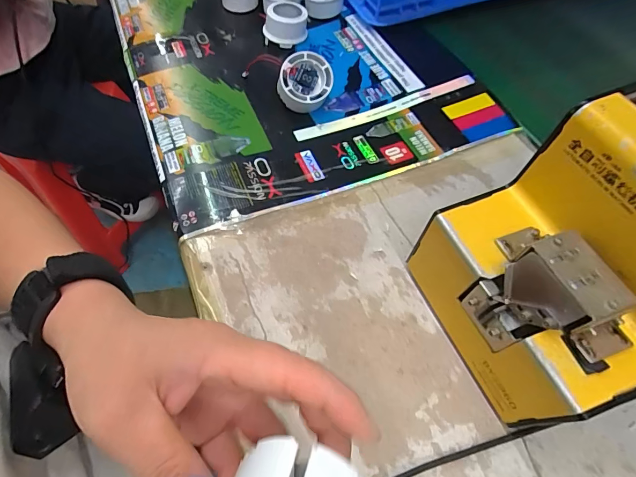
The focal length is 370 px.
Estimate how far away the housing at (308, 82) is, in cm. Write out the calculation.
Edge pixels: (305, 50), (305, 114)
Real size ~ 6.4 cm
Size in the image = 114 - 50 = 64 px
Distance = focal length * real size / size in the image = 370 * 6.4 / 64 = 37.0 cm
